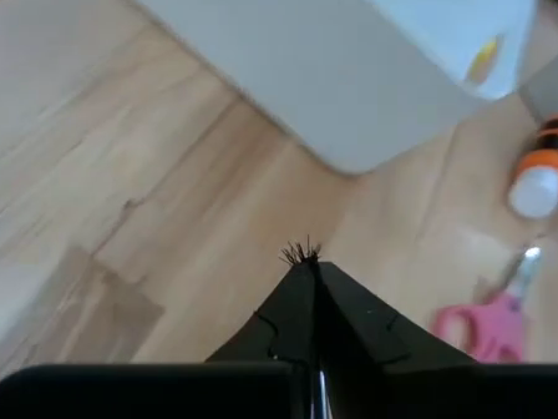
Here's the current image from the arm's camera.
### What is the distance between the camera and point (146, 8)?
About 7.5 in

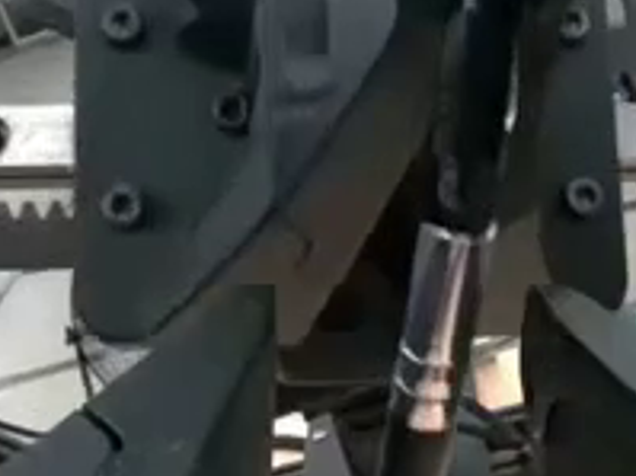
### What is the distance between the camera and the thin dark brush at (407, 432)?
About 3.9 in

